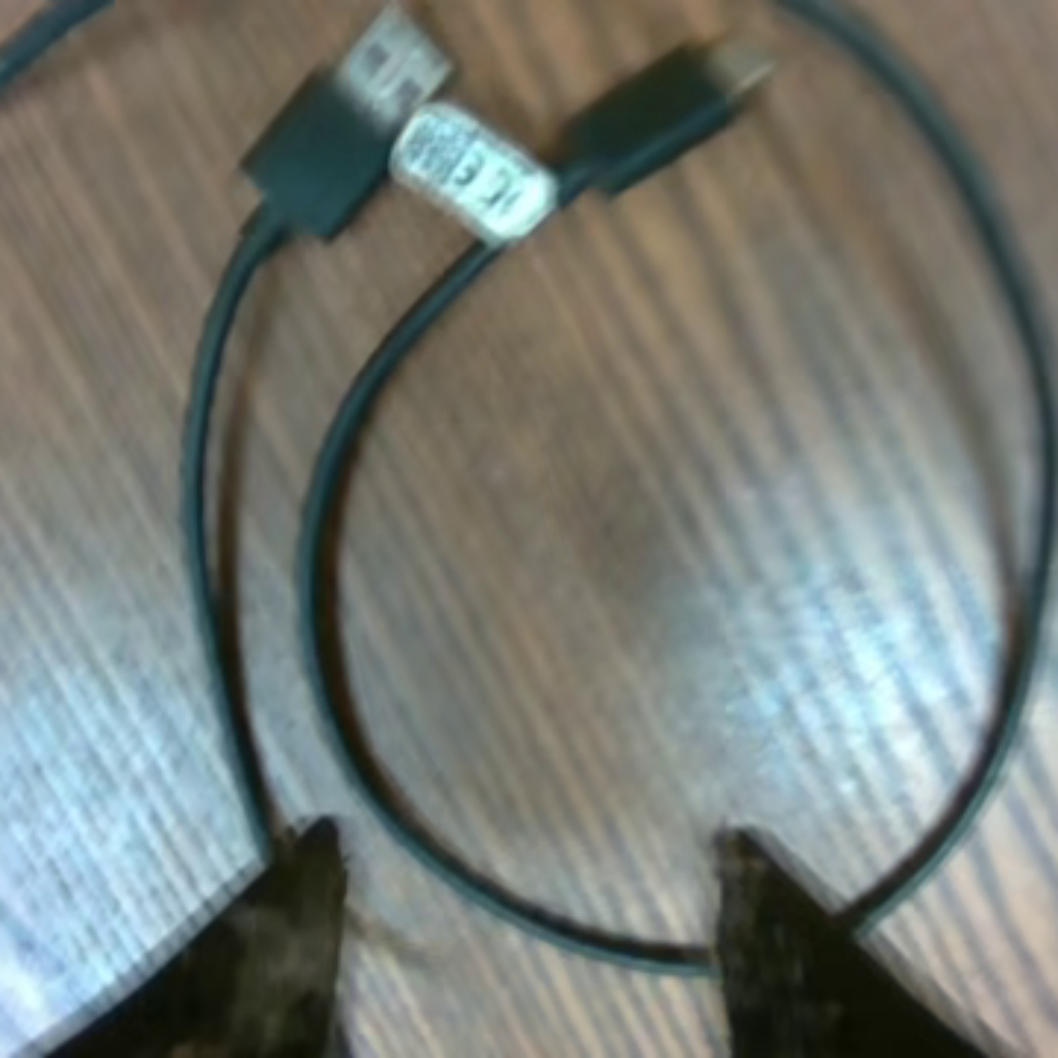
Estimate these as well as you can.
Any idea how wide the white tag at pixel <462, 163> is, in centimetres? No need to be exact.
I'd put it at 1 cm.
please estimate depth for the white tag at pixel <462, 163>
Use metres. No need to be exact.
It's 0.13 m away.
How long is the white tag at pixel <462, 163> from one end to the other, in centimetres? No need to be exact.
Estimated 2 cm.
